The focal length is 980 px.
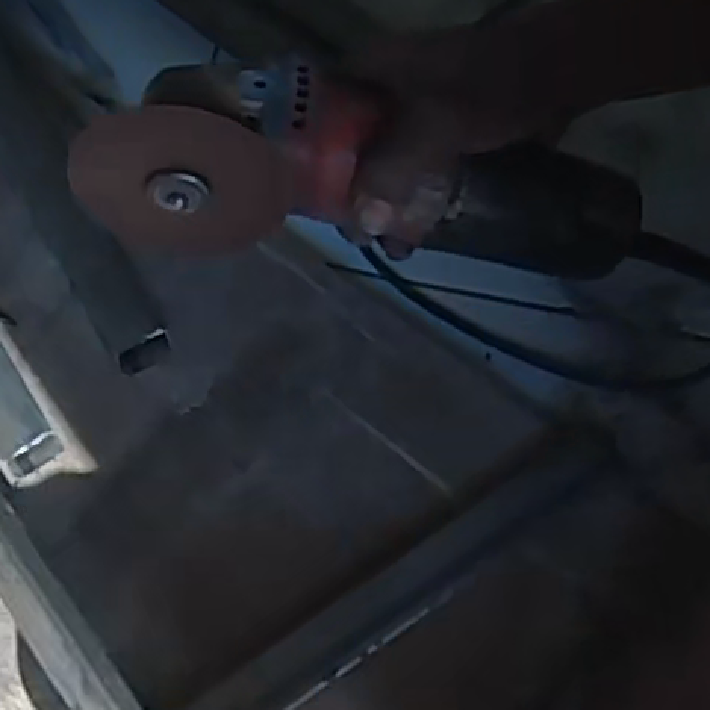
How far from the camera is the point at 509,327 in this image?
2.062 ft

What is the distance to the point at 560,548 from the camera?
54.9cm

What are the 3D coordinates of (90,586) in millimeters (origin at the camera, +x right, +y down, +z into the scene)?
(-148, 128, 528)

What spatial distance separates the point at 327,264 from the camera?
62.1 centimetres

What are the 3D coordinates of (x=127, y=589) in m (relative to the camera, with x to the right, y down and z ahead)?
(-0.127, 0.130, 0.531)

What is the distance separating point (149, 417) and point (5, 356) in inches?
3.64

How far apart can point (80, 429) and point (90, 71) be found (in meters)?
0.266

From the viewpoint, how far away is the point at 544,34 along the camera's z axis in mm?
438

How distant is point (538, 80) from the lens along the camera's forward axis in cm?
45.3

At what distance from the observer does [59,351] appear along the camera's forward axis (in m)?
0.585

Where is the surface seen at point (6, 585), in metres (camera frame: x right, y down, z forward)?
(-0.160, 0.105, 0.430)

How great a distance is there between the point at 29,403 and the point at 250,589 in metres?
0.166

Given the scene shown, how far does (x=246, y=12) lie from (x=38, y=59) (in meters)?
0.148

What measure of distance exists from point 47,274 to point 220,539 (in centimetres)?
20.4

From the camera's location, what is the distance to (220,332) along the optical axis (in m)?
0.586

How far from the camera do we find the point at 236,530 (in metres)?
0.549

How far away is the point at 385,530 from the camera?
554 mm
